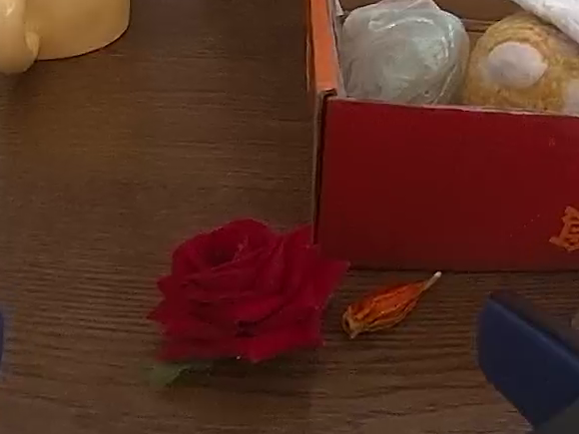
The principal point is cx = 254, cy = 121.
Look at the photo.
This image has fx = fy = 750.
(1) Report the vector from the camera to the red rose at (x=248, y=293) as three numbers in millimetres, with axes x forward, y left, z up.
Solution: (209, -2, -51)
